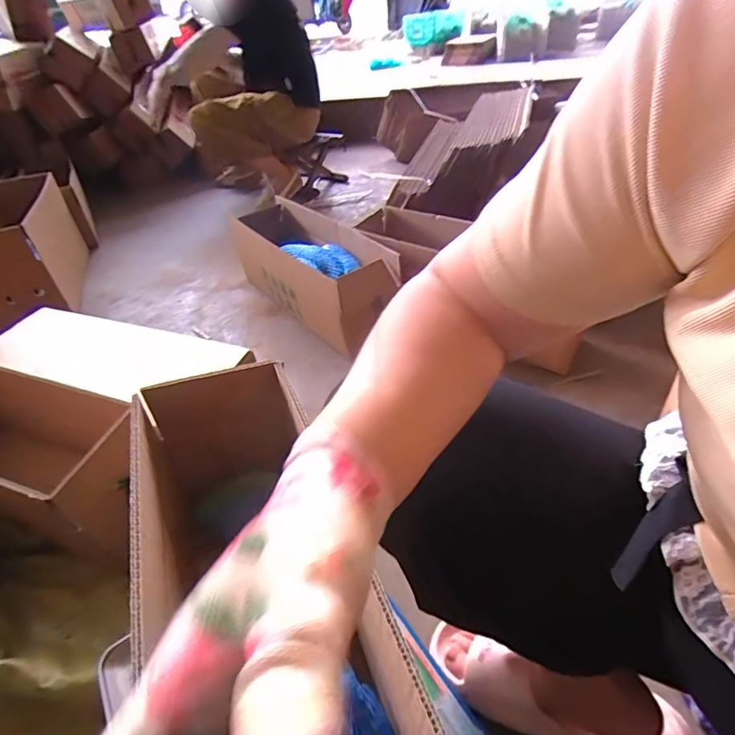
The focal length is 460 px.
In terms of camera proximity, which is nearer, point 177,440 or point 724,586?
point 724,586

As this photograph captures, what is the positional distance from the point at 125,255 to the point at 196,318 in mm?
442

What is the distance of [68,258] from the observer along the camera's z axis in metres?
1.458

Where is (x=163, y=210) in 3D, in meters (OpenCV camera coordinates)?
(-0.772, -0.593, 1.723)

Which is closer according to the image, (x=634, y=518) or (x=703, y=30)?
(x=703, y=30)

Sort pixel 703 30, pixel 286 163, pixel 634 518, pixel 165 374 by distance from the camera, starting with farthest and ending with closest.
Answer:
pixel 286 163, pixel 165 374, pixel 634 518, pixel 703 30

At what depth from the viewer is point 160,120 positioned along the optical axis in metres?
1.653

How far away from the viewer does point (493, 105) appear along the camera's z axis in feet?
4.834

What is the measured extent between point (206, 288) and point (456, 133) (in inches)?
34.67

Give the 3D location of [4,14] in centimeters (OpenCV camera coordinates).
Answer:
(-121.5, -118.0, 152.4)

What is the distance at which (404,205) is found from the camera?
1.106 m

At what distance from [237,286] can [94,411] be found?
0.660 meters

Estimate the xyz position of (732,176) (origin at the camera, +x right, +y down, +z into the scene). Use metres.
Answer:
(0.126, -0.066, 0.157)

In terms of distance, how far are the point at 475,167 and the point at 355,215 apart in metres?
0.570

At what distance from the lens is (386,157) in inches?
78.57

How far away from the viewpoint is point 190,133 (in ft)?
6.114

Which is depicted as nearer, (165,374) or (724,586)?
(724,586)

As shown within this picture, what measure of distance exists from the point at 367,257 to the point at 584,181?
838 millimetres

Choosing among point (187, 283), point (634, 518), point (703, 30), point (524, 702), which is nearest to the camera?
point (703, 30)

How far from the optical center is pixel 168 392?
1.594 feet

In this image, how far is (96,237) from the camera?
5.023 feet

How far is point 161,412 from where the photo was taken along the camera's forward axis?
0.495 metres

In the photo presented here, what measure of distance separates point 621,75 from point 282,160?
168.9 cm
